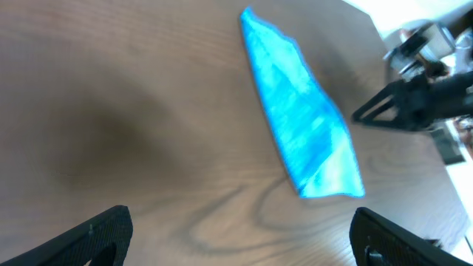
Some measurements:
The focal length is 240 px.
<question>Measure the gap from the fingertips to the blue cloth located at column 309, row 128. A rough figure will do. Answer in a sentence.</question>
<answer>It measures 30cm.</answer>
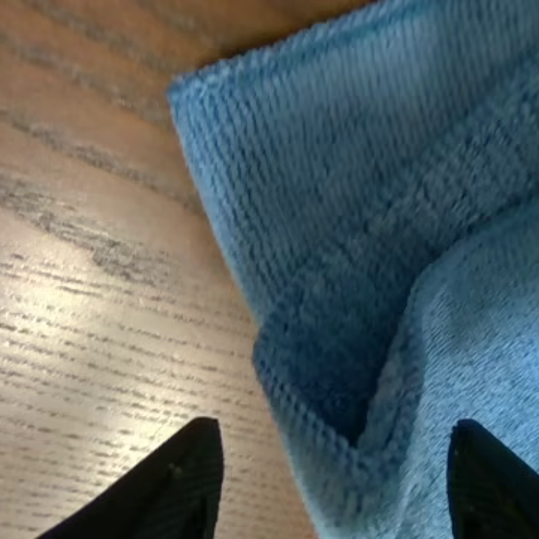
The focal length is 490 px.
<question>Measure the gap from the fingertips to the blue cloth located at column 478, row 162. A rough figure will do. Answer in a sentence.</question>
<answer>It measures 7cm.</answer>
